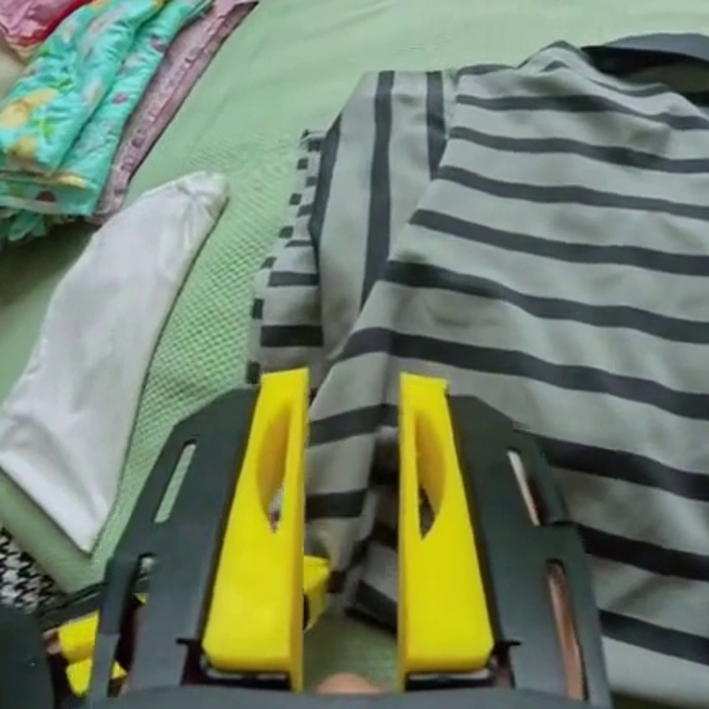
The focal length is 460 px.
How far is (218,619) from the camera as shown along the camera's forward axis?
6.1 cm

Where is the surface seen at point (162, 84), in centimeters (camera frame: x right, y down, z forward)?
(-30.0, -43.0, 61.9)

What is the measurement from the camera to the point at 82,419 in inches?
15.91

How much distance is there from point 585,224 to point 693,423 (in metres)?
0.11

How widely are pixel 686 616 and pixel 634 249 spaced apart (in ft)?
0.57

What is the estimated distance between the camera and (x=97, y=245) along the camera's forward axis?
0.51 metres

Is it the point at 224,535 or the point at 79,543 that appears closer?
the point at 224,535

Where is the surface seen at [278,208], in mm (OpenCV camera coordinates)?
(-63, -122, 368)

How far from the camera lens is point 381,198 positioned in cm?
24.4

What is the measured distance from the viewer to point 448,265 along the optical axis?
212 millimetres

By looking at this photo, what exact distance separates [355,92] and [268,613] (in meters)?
0.34

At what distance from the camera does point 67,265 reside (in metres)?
0.57

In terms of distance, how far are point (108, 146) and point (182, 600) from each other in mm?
665

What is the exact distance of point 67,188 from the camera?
0.53m

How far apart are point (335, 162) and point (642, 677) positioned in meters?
0.32

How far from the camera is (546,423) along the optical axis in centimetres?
18.0

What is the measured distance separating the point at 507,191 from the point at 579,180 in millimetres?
41

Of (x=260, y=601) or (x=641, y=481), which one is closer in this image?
(x=260, y=601)

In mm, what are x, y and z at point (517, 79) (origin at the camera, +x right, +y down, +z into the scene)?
(103, -179, 255)

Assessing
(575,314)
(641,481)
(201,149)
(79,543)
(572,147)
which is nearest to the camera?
(641,481)

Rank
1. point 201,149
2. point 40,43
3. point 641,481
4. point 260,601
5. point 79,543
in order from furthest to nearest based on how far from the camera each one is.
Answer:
point 40,43, point 201,149, point 79,543, point 641,481, point 260,601

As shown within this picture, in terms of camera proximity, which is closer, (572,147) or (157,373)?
(572,147)

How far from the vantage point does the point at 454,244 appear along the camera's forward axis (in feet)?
0.72
